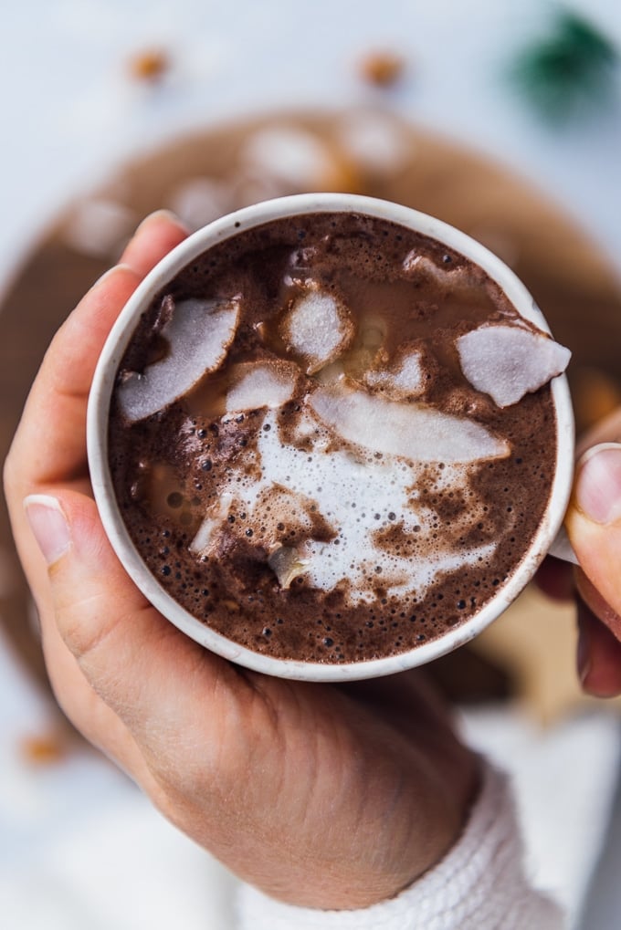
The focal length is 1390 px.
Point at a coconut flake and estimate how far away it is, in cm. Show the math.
Position in the image: (403, 427)
Edges: (308, 401), (508, 453)
Span in the image = √((508 − 308)² + (453 − 401)²) = 207 px
True span ≈ 3.7 cm
Distance = focal length × true span / span in the image = 1390 × 3.7 / 207 = 24.8 cm
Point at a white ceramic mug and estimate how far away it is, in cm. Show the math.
Position in the image: (106, 391)
Edges: (195, 235), (445, 651)
Span in the image = √((445 − 195)² + (651 − 235)²) = 485 px
True span ≈ 8.7 cm
Distance = focal length × true span / span in the image = 1390 × 8.7 / 485 = 24.9 cm
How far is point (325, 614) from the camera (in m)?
0.253
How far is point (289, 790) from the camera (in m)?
0.265
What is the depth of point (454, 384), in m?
0.255
